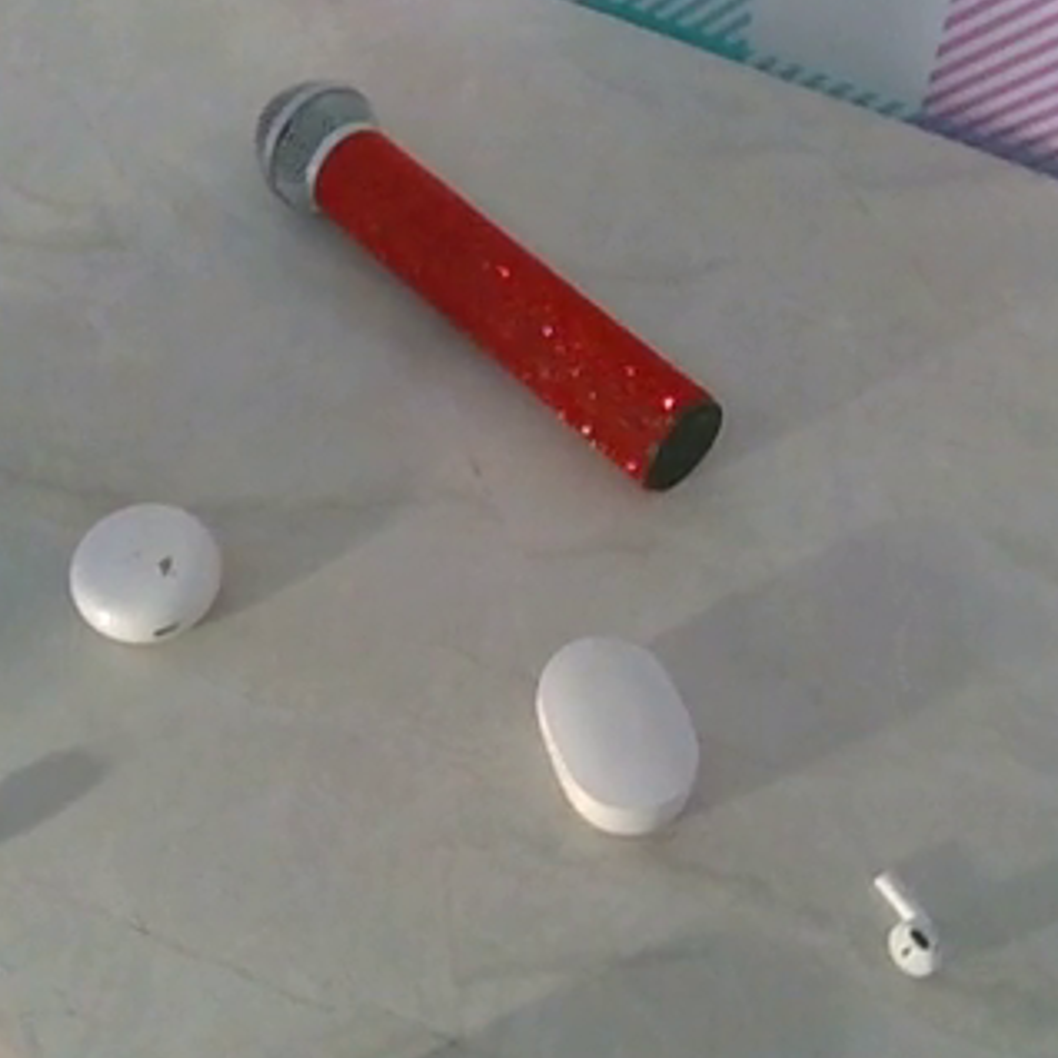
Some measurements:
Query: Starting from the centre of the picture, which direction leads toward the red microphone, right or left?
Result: Left
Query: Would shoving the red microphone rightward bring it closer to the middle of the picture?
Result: Yes
